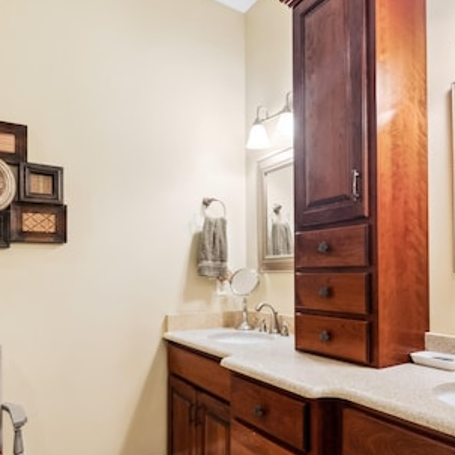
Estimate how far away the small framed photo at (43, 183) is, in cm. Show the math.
Edge pixels: (18, 183), (63, 183)
Actual span ≈ 22.7 cm
Apparent span = 63 - 18 = 45 px
Focal length ≈ 390 px
Distance = focal length × actual span / apparent span = 390 × 22.7 / 45 = 196.7 cm
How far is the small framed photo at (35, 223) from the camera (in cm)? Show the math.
Edge pixels: (10, 222), (67, 222)
Actual span ≈ 28.6 cm
Apparent span = 67 - 10 = 57 px
Distance = focal length × actual span / apparent span = 390 × 28.6 / 57 = 195.7 cm
